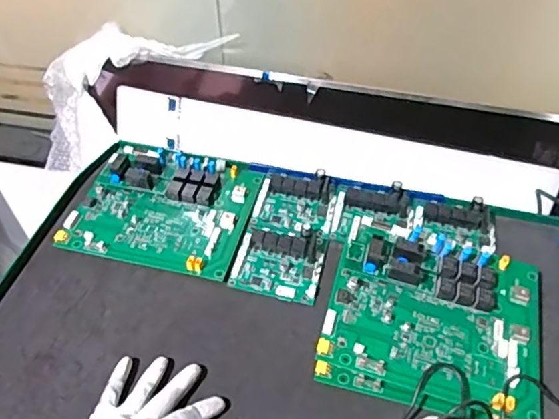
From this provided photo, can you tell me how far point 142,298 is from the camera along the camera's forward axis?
569mm

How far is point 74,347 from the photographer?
53.3 centimetres

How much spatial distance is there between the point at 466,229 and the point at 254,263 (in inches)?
9.95

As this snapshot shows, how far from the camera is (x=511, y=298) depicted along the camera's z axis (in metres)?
0.539

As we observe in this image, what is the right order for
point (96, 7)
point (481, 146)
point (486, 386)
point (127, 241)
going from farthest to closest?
point (96, 7), point (481, 146), point (127, 241), point (486, 386)

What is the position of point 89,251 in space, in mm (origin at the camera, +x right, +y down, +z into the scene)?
(-214, 48, 600)

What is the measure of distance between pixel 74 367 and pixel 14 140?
3.128 ft

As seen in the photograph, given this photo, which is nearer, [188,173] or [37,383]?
[37,383]

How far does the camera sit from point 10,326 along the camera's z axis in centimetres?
54.4

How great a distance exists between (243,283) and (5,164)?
0.997 meters

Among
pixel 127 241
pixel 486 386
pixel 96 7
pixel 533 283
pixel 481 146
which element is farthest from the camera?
pixel 96 7

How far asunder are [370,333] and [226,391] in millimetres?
145

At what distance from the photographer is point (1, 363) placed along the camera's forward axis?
0.518m

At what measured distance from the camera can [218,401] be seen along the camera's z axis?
0.476 metres

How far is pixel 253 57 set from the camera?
3.252 feet

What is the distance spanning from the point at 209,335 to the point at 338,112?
56.4 centimetres

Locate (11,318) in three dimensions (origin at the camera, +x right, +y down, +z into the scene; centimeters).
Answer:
(-27.7, 11.3, 55.2)

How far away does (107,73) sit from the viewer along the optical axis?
3.390ft

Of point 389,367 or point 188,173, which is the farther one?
point 188,173

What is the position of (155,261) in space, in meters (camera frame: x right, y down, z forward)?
(-0.138, 0.058, 0.595)

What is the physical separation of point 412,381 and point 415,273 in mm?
102

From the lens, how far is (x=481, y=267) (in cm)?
54.8

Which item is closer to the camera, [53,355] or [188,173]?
[53,355]
